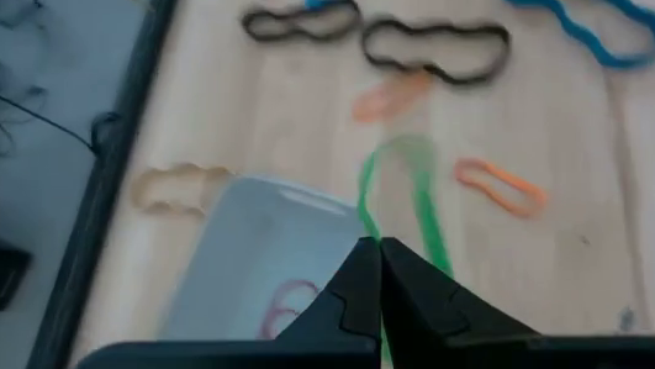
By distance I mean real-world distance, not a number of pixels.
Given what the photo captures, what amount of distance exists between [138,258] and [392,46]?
0.336 m

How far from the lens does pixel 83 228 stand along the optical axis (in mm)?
430

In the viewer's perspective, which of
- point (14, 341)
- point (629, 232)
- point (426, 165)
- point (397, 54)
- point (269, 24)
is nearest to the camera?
point (629, 232)

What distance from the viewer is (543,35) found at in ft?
1.148

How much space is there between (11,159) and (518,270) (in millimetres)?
2003

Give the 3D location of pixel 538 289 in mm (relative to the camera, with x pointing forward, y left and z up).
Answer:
(283, -152, -76)

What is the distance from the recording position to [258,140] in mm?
415

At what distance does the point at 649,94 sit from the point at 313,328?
1.192 feet

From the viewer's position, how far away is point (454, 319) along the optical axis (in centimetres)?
6.3

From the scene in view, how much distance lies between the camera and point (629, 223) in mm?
278

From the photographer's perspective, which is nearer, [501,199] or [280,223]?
[501,199]

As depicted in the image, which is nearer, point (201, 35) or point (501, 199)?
point (501, 199)

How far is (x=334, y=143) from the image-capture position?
0.382 metres

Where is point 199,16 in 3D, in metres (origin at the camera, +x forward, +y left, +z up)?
(0.515, 0.166, 0.217)

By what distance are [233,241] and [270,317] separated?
0.073m

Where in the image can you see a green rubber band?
(406, 195)

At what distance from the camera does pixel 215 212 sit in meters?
0.312

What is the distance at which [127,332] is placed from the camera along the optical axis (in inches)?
15.15
